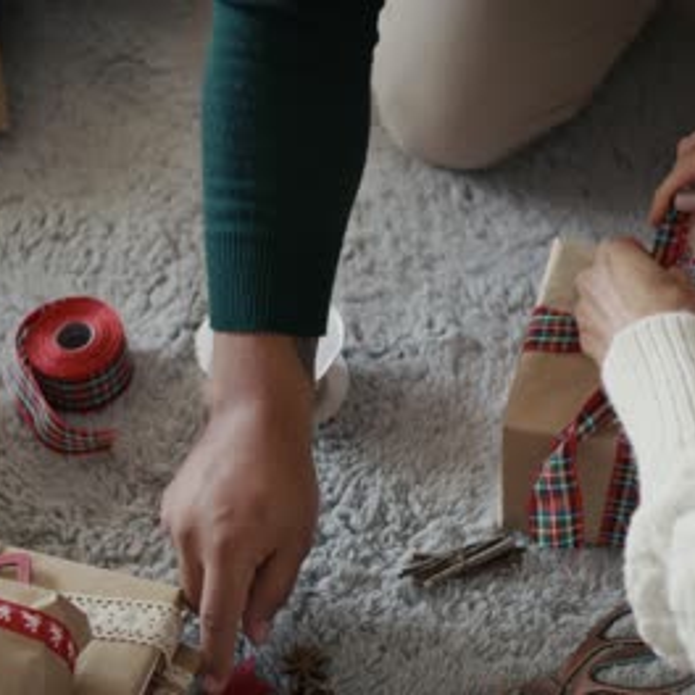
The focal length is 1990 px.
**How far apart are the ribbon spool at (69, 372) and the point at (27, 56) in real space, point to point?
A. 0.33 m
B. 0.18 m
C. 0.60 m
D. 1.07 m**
A

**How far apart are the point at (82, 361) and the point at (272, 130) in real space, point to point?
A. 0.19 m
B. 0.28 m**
B

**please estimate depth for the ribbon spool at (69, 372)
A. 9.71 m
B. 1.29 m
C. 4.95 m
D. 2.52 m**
B

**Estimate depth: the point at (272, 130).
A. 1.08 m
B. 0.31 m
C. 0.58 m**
A

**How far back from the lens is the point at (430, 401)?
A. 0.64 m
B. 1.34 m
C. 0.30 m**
B

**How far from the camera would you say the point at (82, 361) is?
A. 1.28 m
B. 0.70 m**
A

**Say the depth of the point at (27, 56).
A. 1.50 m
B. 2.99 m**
A

